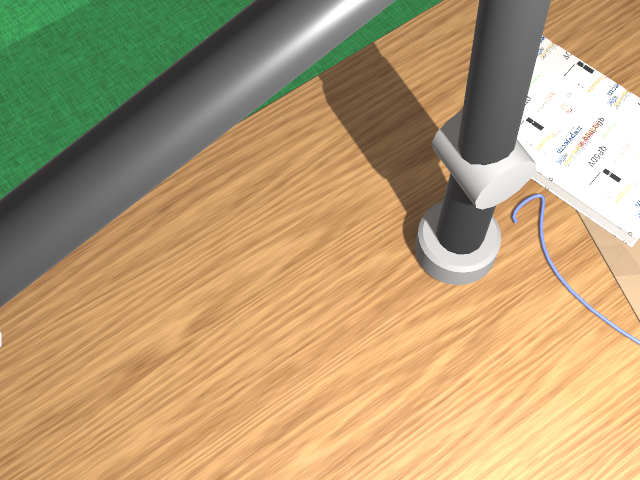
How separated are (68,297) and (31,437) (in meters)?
0.13

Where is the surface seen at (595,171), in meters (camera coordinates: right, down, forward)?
(0.265, -0.066, 1.053)

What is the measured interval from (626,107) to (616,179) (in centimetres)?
8.6

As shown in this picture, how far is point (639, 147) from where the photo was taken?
3.499ft

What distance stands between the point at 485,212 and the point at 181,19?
4.553 ft

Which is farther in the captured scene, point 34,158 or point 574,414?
point 34,158

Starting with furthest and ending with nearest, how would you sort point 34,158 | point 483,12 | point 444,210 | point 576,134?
point 34,158 → point 576,134 → point 444,210 → point 483,12

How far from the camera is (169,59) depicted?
2.14m

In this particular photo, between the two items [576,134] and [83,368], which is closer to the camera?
[83,368]

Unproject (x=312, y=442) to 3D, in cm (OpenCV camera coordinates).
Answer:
(-0.6, 17.5, 94.4)

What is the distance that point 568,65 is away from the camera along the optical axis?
1109mm

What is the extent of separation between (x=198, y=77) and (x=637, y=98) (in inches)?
26.01

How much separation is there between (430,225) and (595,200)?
165 millimetres

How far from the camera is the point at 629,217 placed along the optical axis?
103.0cm

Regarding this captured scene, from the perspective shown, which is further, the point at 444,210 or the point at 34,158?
the point at 34,158

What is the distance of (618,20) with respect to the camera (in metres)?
1.16

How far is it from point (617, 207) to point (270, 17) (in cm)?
57.7

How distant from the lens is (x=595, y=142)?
1068 millimetres

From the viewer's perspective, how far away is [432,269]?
3.293ft

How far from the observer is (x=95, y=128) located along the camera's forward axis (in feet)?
1.86

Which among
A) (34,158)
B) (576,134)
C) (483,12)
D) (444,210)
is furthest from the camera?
(34,158)

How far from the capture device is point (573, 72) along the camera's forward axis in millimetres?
1105

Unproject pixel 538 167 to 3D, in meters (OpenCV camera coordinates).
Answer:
(0.210, -0.070, 1.053)
